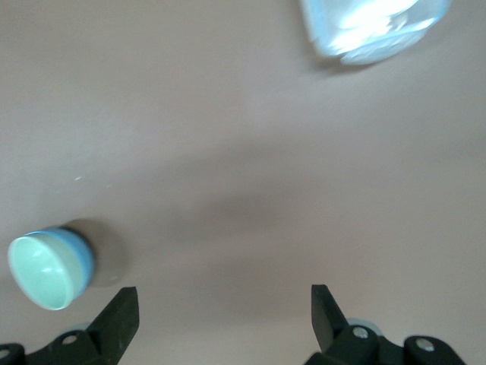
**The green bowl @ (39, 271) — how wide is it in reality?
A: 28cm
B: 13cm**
B

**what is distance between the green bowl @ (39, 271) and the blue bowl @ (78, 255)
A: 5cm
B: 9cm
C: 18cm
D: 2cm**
B

